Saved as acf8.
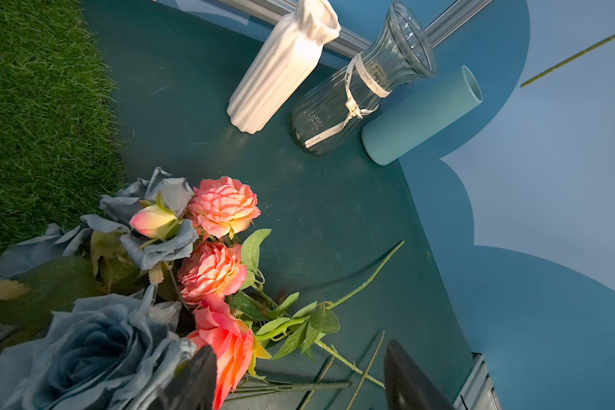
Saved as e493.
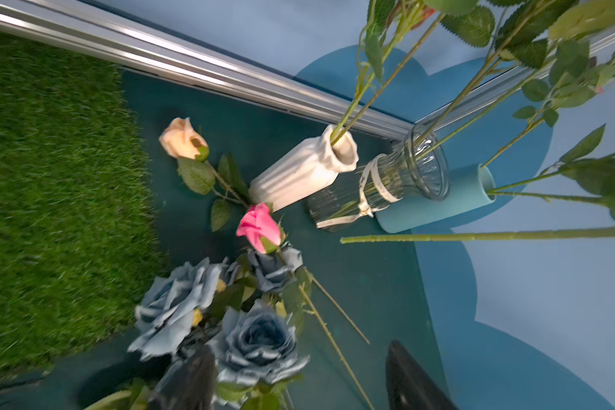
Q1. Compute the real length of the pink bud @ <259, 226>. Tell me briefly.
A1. Measured along its longest side, the pink bud @ <259, 226> is about 2.1 in.

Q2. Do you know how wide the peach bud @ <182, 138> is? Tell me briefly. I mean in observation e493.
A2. Edge to edge, the peach bud @ <182, 138> spans 1.7 in.

